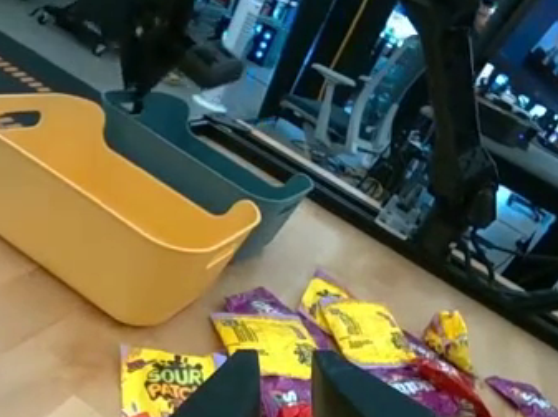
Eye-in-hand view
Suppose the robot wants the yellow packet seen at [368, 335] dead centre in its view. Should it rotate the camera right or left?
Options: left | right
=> right
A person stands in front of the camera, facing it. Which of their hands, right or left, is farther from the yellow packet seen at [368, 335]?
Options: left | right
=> right
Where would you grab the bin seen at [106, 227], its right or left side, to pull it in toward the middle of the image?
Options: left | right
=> right
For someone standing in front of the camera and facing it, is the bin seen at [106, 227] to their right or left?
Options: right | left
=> right
